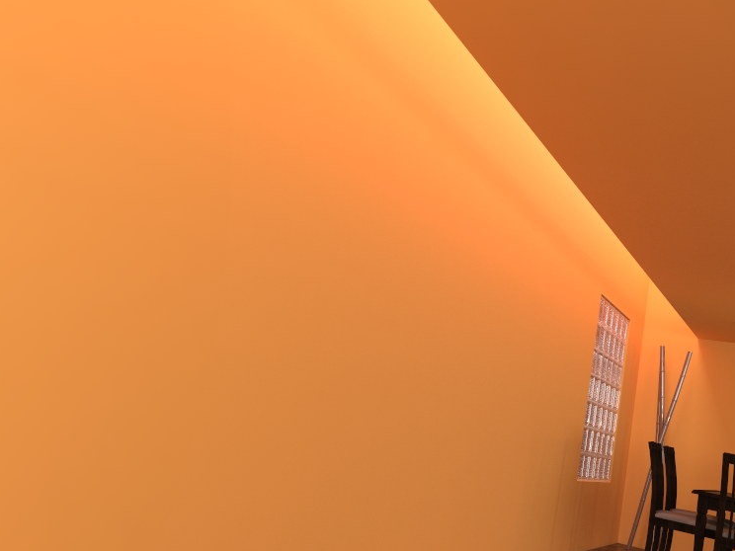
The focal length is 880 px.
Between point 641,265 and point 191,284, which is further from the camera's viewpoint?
point 641,265

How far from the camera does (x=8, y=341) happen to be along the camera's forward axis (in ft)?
5.44

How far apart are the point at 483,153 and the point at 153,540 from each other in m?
2.32

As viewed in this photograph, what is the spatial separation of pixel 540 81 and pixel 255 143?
89cm

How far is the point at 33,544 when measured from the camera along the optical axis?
1768 millimetres

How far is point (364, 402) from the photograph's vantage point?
3031 millimetres

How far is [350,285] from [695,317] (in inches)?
164

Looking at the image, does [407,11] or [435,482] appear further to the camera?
[435,482]

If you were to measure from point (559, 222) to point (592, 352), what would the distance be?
131 cm

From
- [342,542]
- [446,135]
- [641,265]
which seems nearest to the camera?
[342,542]

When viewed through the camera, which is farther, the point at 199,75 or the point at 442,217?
the point at 442,217

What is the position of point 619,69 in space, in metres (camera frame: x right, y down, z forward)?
(0.69, -0.57, 2.44)

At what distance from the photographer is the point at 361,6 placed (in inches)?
109

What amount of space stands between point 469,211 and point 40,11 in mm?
2374

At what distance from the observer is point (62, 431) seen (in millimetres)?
1807

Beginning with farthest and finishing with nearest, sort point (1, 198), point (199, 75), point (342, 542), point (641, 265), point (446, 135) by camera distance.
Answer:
1. point (641, 265)
2. point (446, 135)
3. point (342, 542)
4. point (199, 75)
5. point (1, 198)

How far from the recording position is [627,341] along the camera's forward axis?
697cm

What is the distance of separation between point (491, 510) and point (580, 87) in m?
2.43

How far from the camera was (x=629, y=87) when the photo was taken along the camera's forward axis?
255 cm

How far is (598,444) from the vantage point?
6383mm

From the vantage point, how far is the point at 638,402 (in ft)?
24.3

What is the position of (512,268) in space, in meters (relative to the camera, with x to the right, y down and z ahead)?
(0.70, -0.04, 4.32)

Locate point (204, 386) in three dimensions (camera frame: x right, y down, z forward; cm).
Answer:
(-41, 28, 223)
